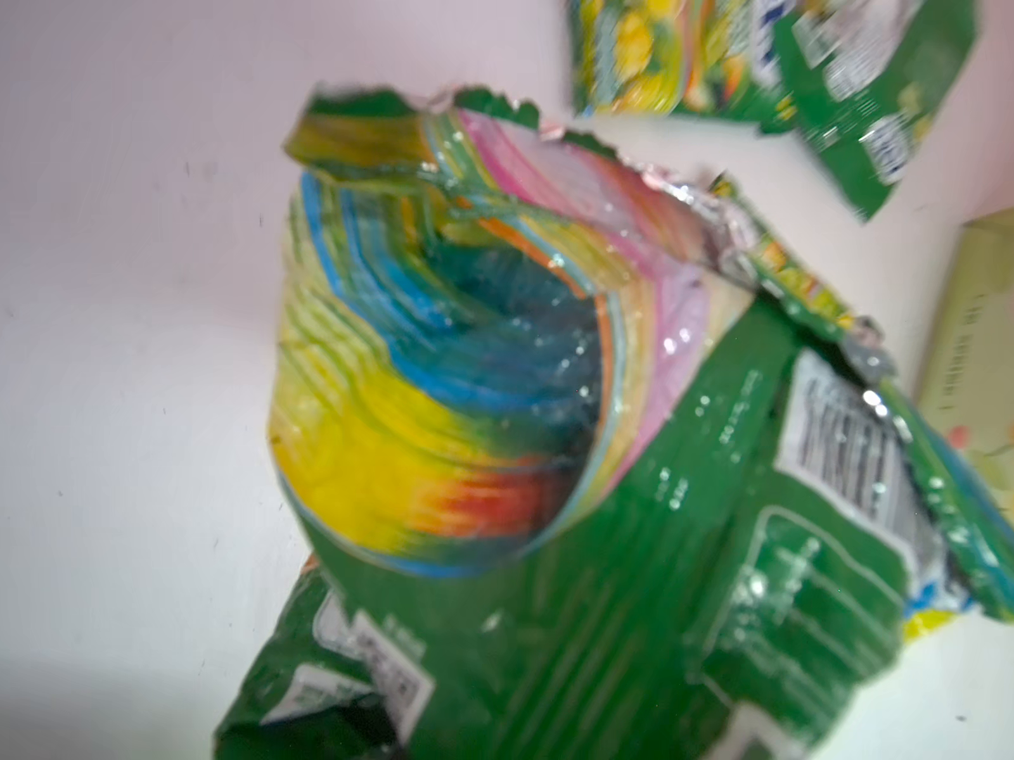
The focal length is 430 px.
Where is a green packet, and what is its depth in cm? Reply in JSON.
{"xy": [665, 56], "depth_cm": 23.3}
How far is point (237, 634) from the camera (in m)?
0.214
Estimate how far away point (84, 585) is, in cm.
20.1
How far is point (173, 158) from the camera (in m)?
0.211
